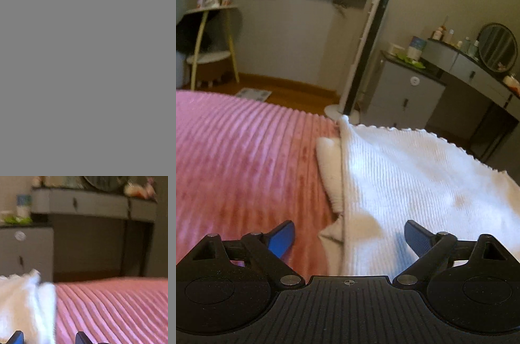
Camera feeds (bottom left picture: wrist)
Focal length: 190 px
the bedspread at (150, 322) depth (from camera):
22.6 cm
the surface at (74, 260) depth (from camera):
168.4 cm
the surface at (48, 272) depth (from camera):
120.0 cm
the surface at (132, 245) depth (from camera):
168.9 cm
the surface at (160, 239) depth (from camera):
131.9 cm
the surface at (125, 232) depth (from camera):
173.4 cm
